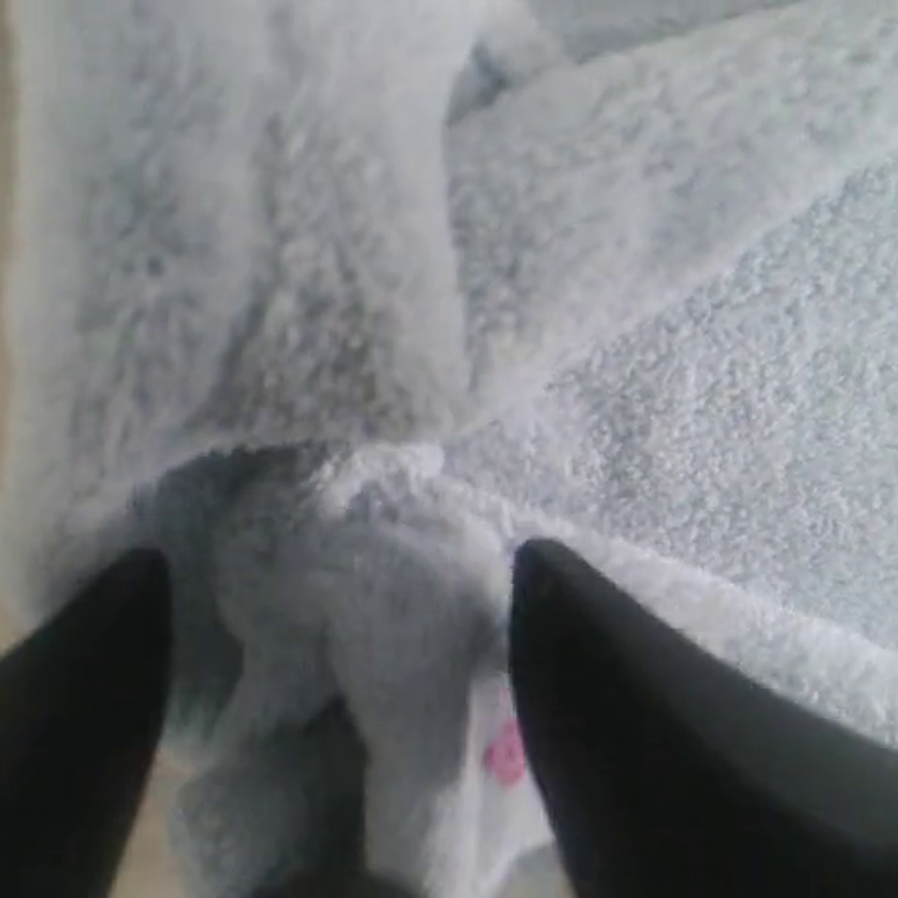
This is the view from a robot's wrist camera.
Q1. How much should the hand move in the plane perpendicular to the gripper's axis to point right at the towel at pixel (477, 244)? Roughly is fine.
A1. Right 20 mm / up 45 mm.

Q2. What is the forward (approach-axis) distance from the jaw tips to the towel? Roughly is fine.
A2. 45 mm.

